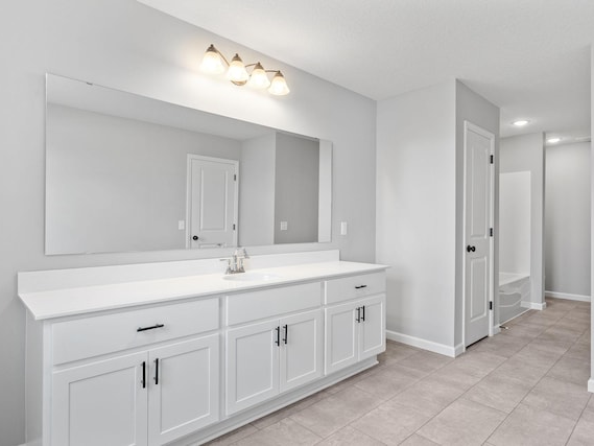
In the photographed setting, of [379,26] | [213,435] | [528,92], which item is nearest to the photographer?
[213,435]

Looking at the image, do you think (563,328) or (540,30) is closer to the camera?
(540,30)

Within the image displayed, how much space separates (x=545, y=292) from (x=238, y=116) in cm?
570

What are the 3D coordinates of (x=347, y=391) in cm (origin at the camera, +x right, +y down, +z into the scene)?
(35, 118, 257)

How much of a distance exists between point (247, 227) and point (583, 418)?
2.44m

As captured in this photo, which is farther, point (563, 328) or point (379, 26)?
point (563, 328)

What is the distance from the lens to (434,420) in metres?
2.19

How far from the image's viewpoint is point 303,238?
3123mm

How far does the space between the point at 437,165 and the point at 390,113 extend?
2.59 feet

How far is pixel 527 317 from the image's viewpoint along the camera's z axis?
15.1ft

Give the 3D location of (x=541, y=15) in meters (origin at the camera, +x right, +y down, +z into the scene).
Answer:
(1.50, -1.28, 2.23)

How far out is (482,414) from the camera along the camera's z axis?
7.39 ft

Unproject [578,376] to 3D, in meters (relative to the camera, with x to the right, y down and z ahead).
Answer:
(2.17, 1.18, 2.79)

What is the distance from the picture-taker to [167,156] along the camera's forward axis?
7.57 feet

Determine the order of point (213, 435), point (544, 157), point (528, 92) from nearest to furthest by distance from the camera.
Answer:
point (213, 435), point (528, 92), point (544, 157)

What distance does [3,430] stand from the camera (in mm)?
1787

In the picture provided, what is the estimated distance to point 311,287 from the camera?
7.92 feet

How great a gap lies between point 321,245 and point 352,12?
1.82 metres

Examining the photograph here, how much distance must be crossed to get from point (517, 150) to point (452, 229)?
2.91 metres

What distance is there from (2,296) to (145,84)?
1345 millimetres

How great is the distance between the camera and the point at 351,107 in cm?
358

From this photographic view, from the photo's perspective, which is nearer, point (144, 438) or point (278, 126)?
point (144, 438)

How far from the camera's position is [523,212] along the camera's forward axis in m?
5.19
